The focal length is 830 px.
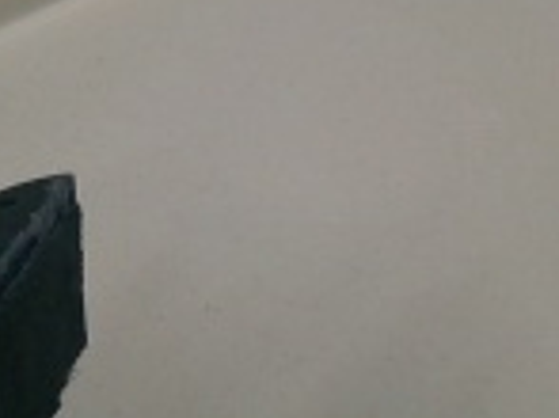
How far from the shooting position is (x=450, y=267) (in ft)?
0.678

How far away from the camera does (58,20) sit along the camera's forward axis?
255 millimetres

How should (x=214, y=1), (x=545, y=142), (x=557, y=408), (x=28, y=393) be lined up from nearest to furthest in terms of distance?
1. (x=28, y=393)
2. (x=557, y=408)
3. (x=545, y=142)
4. (x=214, y=1)

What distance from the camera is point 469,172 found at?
0.752ft

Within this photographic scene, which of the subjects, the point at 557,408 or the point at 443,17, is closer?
the point at 557,408

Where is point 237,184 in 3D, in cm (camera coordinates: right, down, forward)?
(-1.1, -0.7, 21.9)

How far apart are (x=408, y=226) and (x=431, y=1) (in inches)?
4.00

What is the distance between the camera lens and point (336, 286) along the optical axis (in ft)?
0.655

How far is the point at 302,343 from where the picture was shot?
189 mm

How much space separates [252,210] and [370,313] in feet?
0.135

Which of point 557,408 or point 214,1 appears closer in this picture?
point 557,408

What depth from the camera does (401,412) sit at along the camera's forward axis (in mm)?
180

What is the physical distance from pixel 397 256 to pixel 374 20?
0.096 meters

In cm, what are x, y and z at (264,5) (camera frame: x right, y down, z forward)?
(-0.5, -6.7, 27.0)

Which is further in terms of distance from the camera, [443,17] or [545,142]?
[443,17]

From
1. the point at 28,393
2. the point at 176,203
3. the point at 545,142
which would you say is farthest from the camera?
the point at 545,142

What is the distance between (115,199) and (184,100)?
4.1cm

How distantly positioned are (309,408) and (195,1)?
147 millimetres

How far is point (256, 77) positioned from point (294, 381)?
10.2 centimetres

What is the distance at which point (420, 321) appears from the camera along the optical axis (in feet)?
0.643

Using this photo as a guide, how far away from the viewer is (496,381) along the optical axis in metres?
0.187

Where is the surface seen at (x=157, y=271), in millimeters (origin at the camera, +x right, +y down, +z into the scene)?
(-29, 15, 198)

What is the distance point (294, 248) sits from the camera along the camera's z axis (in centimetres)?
20.7
